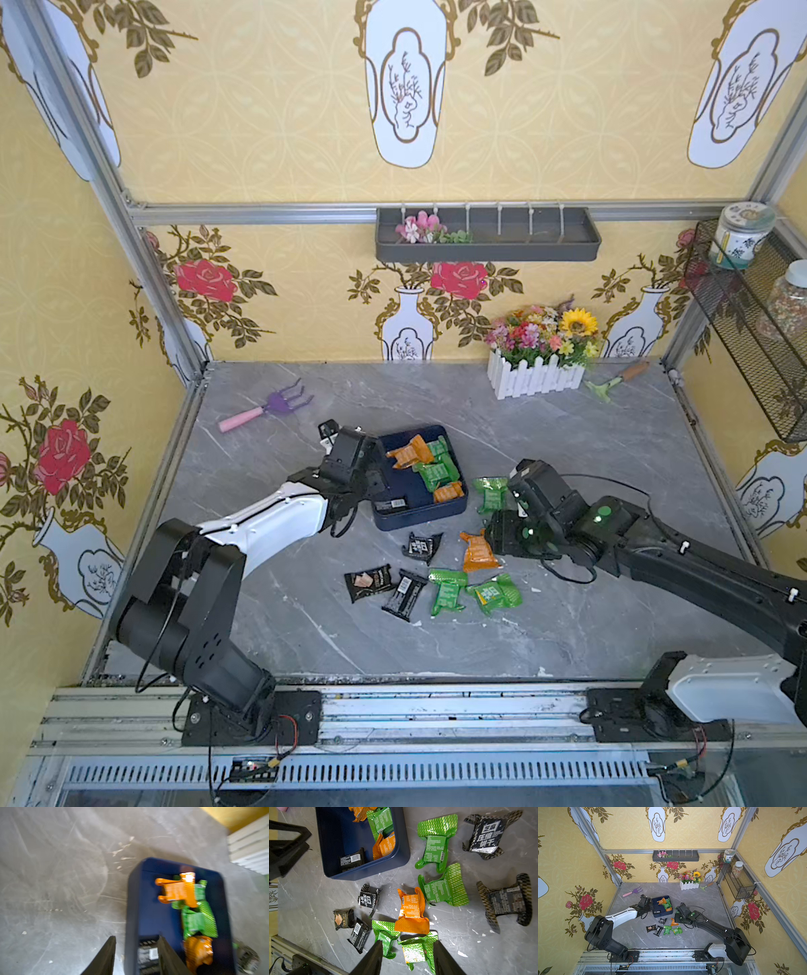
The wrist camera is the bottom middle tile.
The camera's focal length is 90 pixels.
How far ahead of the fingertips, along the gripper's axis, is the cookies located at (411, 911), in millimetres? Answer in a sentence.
In the gripper's forward direction, the gap from the tips to the cookies located at (411, 911) measures 85 millimetres.
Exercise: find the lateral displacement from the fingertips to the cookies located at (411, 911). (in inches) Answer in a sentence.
Seen from the wrist camera, the cookies located at (411, 911) is offset from the fingertips by 0.4 inches to the right.
